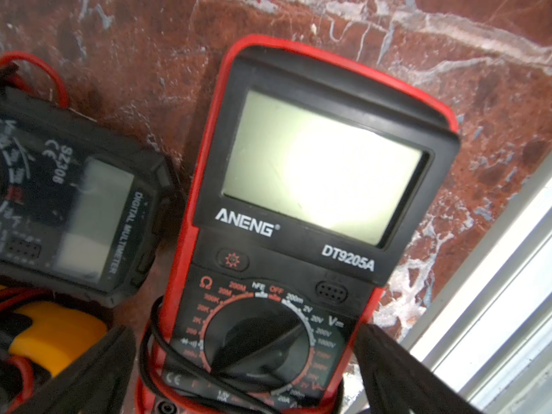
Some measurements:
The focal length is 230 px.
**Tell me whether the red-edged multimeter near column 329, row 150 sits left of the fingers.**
No

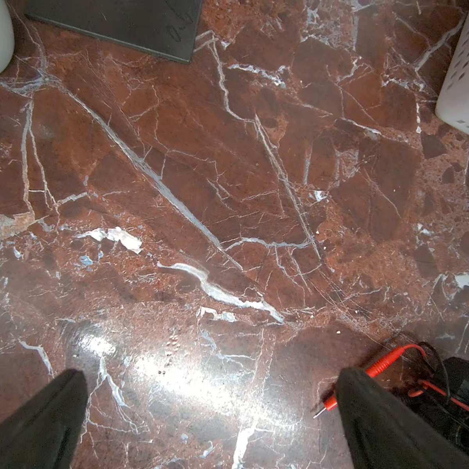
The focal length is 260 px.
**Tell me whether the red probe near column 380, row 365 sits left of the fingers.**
No

